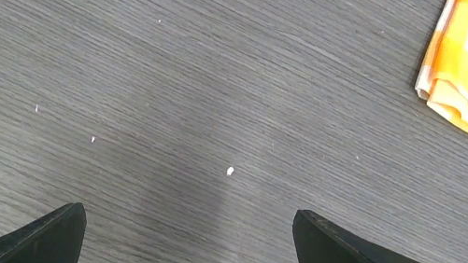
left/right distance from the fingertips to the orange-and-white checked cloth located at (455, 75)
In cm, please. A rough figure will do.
For the orange-and-white checked cloth located at (455, 75): 16 cm to the right.

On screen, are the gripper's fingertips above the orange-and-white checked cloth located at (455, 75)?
No.

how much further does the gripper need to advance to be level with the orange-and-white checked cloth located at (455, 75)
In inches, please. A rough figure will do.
4 in along the approach axis.

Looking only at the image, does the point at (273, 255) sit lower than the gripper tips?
Yes.

